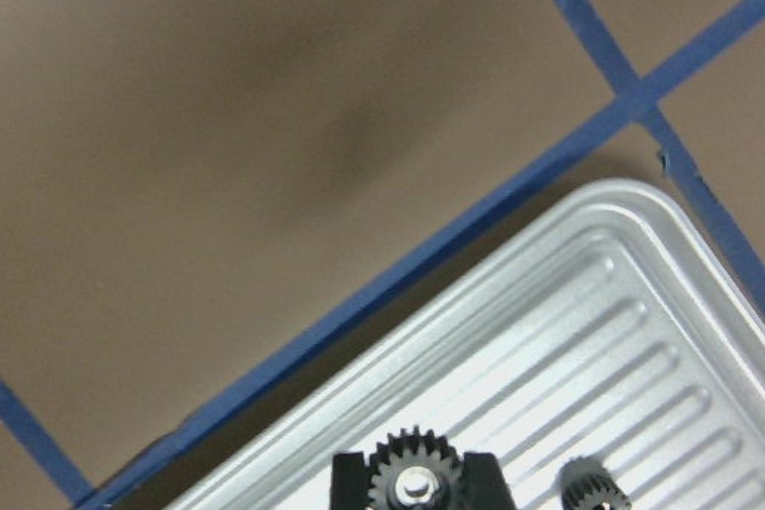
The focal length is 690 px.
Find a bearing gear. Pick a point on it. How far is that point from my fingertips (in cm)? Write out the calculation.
Where the fingertips would meet: at (413, 497), depth ≈ 16.0 cm
Bearing gear: at (414, 470), depth ≈ 14.5 cm
Forward = object depth - fingertip depth = 14.5 - 16.0 = -1.5 cm
Right of the fingertips ≈ -0.1 cm
Down from the fingertips ≈ -1.1 cm
Total distance = √(forward² + right² + down²) = √((-1.5)² + (-0.1)² + (-1.1)²) = 1.9 cm
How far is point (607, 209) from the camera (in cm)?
23.7
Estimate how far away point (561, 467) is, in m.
0.250
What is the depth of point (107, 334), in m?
0.243
